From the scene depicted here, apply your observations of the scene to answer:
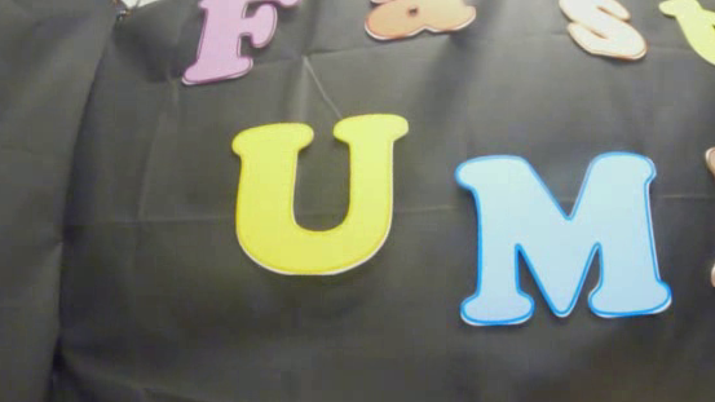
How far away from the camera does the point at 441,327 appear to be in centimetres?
66.9

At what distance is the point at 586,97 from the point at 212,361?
3.248ft

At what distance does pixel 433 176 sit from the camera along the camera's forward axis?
774 mm

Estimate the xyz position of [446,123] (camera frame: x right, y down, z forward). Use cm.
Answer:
(17.9, -18.1, 81.1)

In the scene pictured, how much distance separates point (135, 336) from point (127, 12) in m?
1.28

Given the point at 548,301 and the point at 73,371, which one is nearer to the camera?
the point at 548,301

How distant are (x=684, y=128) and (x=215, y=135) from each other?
1.07 m

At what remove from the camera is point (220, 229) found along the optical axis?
32.47 inches

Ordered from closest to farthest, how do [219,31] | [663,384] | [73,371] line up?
1. [663,384]
2. [73,371]
3. [219,31]

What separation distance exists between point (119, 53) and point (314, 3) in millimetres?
680

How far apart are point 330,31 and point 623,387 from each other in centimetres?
111.4

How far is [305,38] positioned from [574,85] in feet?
2.16

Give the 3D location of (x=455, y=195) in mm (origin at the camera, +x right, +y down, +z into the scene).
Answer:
(181, -13, 750)

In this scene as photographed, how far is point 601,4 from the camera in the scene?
0.84 m

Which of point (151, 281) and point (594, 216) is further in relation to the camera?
point (151, 281)

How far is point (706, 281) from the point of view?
591mm

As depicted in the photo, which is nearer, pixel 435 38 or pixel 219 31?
pixel 435 38

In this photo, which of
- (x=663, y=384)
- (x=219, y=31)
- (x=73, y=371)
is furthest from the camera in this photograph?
(x=219, y=31)

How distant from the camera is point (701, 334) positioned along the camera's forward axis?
1.860ft

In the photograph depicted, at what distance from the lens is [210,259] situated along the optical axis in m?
0.81

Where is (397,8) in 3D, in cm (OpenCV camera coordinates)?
(10.0, -57.3, 96.7)

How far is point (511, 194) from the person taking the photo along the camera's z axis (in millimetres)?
718

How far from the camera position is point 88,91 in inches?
43.00
